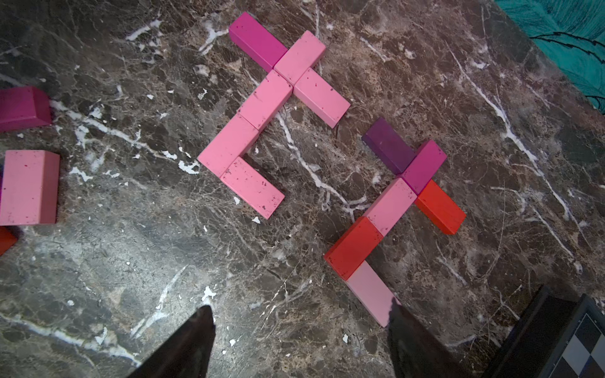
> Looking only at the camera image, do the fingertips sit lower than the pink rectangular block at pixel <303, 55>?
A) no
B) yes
B
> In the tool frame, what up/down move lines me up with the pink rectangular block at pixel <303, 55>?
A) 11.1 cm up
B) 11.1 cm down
A
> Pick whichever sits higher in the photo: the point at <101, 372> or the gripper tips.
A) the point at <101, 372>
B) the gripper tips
B
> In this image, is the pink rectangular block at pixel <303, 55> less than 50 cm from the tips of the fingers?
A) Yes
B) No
A
